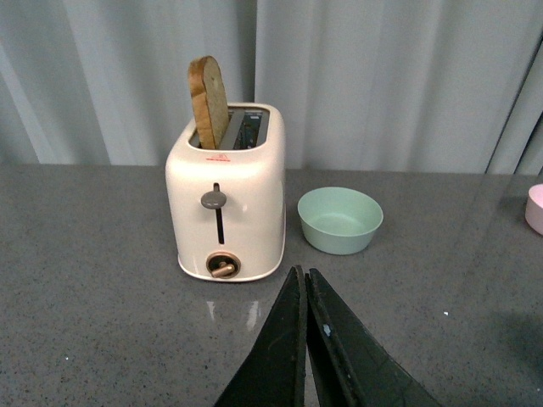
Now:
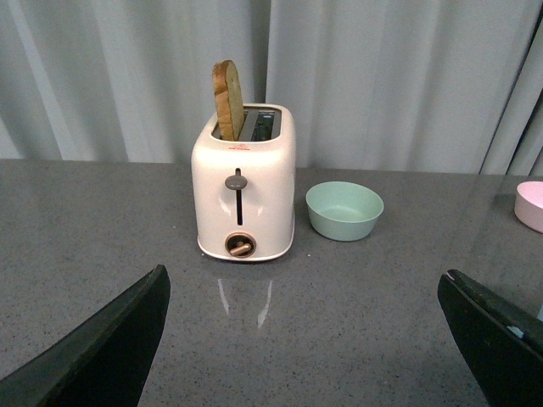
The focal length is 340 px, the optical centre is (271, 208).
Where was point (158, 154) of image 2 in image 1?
[141, 156]
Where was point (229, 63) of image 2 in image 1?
[208, 60]
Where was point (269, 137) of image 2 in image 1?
[254, 144]
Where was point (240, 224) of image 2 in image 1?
[222, 243]
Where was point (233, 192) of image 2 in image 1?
[212, 209]
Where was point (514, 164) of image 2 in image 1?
[524, 161]
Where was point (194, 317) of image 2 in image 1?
[171, 350]
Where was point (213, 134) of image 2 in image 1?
[191, 141]
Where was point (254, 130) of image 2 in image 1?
[238, 134]
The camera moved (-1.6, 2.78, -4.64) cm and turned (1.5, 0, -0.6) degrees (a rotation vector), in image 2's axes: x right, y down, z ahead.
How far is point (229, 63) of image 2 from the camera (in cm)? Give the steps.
Same point in image 1: (208, 60)
Lens distortion: small
With the camera's turn undone = (208, 60) rotated by (-1.5, 0, 0.6) degrees = (210, 70)
Shift in x = 210 − 229 = -19 px
Pixels from centre = 210 − 271 = -61 px
Depth = (focal length × move right − pixels from centre × move ahead) ÷ shift = (340 × (-1.6) − (-61) × (-4.64)) ÷ (-19) = (-544 − 283.04) ÷ (-19) = -827.04 ÷ (-19) = 43.5 cm
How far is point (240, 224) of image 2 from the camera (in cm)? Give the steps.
Same point in image 1: (222, 243)
Lens distortion: small
With the camera's turn undone = (222, 243) rotated by (-1.5, 0, 0.6) degrees = (221, 252)
Shift in y = 252 − 224 = 28 px
Pixels from centre = 252 − 208 = 44 px
Depth = (focal length × move down − pixels from centre × move ahead) ÷ shift = (340 × 2.78 − 44 × (-4.64)) ÷ 28 = (945.2 − (-204.16)) ÷ 28 = 1149.36 ÷ 28 = 41.0 cm
